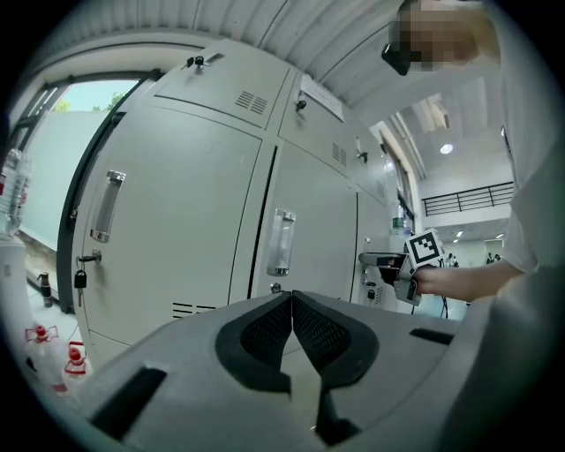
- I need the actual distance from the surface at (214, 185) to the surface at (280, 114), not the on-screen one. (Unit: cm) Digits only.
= 25.2
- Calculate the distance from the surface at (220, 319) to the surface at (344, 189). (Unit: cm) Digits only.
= 39.7
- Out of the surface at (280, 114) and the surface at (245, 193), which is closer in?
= surface at (245, 193)
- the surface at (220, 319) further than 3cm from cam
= yes
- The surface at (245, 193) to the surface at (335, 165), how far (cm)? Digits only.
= 28.2
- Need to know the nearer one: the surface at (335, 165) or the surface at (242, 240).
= surface at (242, 240)
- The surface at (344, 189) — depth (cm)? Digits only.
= 36.1
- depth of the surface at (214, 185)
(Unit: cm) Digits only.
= 19.5
